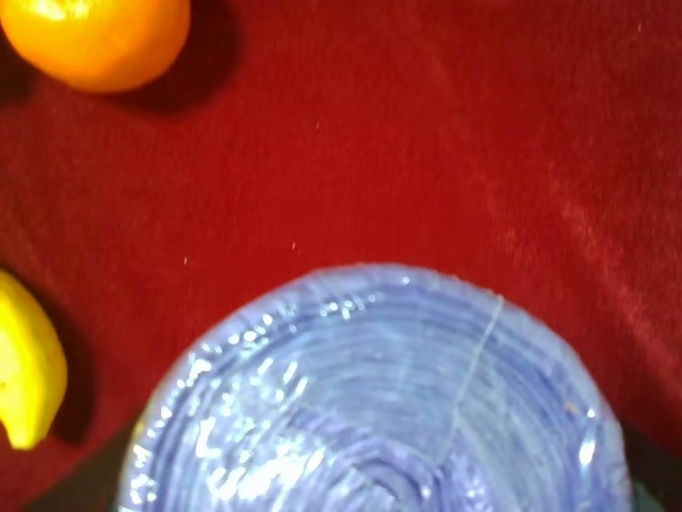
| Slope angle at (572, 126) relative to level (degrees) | 0 |
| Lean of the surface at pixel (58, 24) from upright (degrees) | 69 |
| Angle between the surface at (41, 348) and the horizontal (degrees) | 75 |
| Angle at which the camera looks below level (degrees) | 88 |
